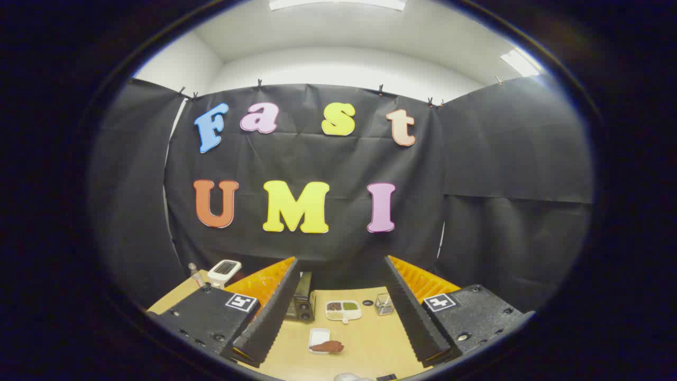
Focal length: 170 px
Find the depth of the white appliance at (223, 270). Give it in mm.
628 mm.

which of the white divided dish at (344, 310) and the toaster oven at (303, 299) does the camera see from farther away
The white divided dish.

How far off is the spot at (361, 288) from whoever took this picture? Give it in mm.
886 mm.

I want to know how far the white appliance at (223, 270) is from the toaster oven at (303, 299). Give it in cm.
50.4 cm.

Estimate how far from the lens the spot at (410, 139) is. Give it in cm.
96.0 cm.

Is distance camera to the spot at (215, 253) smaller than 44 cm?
No.

